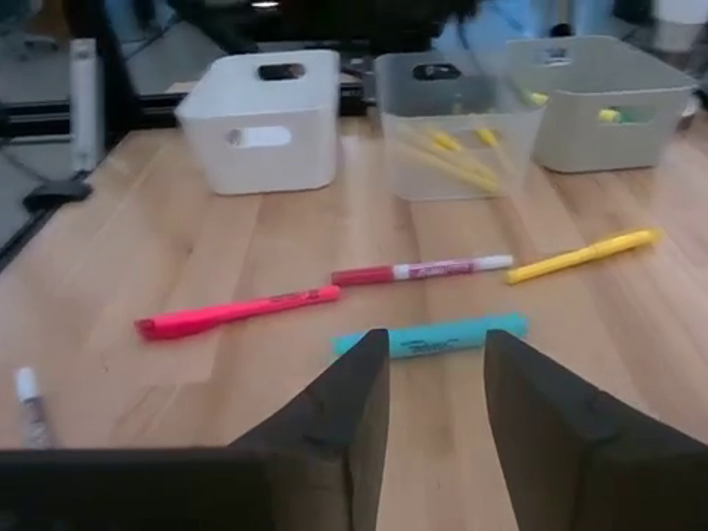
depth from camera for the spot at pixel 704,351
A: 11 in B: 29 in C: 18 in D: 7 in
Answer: A
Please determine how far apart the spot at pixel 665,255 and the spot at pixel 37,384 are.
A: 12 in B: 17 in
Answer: B
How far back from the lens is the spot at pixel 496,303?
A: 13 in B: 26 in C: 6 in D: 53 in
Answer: A
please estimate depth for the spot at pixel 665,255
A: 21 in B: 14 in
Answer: B
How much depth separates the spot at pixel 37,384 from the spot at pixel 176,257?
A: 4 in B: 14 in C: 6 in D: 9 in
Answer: A
